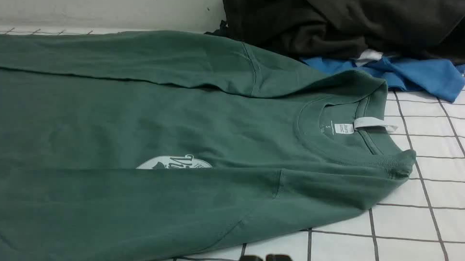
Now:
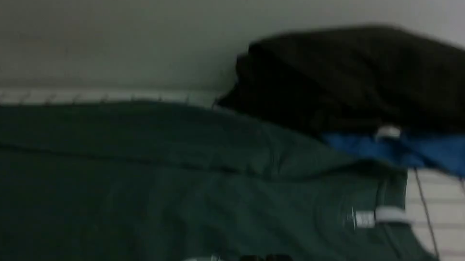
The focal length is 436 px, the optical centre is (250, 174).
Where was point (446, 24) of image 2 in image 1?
out of view
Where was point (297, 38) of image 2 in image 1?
out of view
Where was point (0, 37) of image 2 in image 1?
out of view
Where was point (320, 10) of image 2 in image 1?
out of view
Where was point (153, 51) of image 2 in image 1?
out of view
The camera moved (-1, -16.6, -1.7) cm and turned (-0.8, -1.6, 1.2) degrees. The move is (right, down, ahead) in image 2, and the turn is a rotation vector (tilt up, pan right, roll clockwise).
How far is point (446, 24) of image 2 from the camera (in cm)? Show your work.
Same point in image 1: out of view, so can't triangulate
Depth by eye ~ 76.6 cm
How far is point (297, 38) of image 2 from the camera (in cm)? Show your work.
Same point in image 1: out of view, so can't triangulate
Depth by eye ~ 74.4 cm
